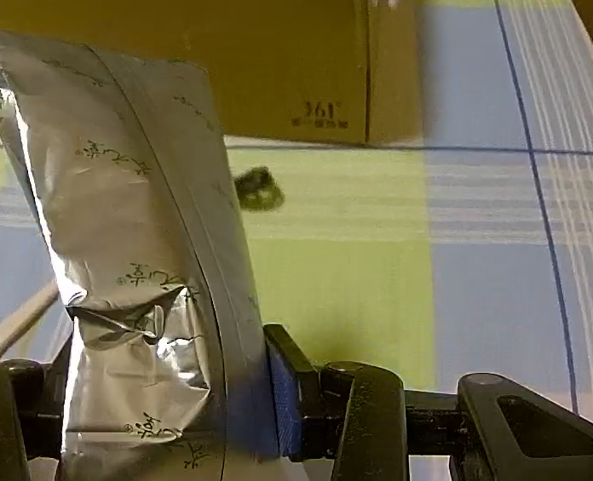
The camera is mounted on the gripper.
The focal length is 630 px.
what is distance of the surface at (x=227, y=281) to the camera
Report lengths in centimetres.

approximately 11.9 cm

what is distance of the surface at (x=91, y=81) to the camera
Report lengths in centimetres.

approximately 12.3 cm

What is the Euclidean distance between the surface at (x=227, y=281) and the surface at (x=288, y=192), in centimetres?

approximately 28.4 cm

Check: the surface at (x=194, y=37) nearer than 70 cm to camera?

yes

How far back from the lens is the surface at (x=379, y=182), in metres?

approximately 0.402 m

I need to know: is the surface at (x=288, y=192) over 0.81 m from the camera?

no

